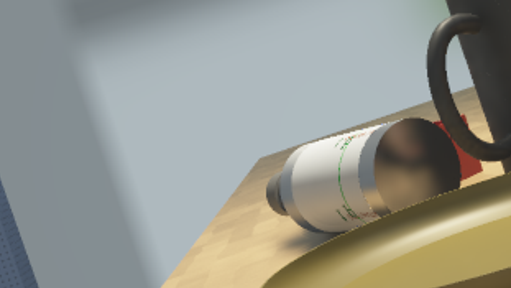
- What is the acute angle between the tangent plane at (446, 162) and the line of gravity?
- 0°
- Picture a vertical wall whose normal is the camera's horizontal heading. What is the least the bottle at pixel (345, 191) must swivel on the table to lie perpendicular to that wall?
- 26°
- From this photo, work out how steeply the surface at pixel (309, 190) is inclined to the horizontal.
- 81°
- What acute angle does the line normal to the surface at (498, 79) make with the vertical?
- 89°
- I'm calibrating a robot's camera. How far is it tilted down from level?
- 1°
